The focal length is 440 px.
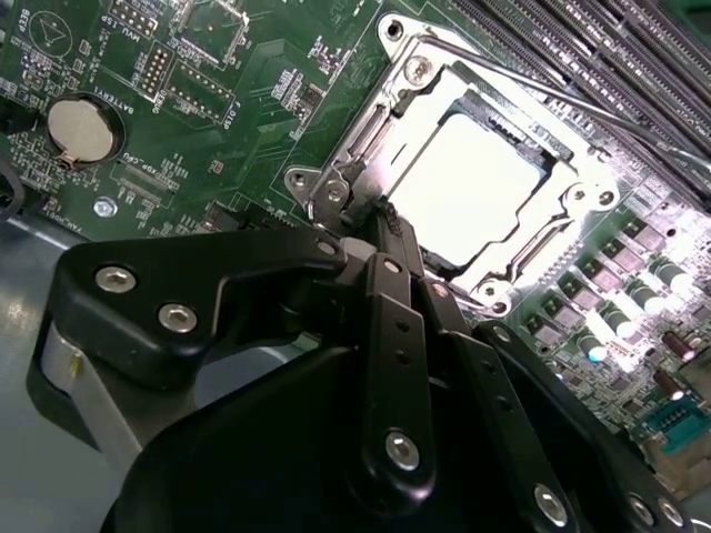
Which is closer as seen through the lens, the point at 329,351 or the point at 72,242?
the point at 329,351

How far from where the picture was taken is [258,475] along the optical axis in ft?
0.200

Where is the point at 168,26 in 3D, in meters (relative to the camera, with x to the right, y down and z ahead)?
(-0.056, -0.072, 0.132)

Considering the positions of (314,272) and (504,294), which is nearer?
(314,272)

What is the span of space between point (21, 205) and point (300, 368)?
12.2 centimetres

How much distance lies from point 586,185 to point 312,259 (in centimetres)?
10.3

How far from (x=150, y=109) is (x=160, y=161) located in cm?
1.7

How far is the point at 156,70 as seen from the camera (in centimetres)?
13.8

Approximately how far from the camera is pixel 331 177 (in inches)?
5.84

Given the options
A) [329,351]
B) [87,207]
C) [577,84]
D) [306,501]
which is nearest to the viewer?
[306,501]

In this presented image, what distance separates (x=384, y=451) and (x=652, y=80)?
5.67 inches

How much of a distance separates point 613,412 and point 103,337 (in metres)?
0.223

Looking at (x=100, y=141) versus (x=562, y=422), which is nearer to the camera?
(x=562, y=422)

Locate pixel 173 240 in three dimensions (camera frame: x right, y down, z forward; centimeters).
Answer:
(-3.8, -0.5, 9.2)

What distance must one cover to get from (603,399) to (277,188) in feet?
0.581

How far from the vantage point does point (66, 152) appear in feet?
0.468

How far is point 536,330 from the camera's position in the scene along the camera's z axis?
7.04 inches

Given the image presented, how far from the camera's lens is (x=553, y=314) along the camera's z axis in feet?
0.573

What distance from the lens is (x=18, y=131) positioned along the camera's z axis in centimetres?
13.9

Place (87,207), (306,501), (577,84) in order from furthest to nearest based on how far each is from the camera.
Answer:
(87,207), (577,84), (306,501)

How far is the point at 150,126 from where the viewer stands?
0.145m

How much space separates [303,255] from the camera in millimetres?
107

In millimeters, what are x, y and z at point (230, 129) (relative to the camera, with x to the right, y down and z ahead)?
(-41, -44, 146)
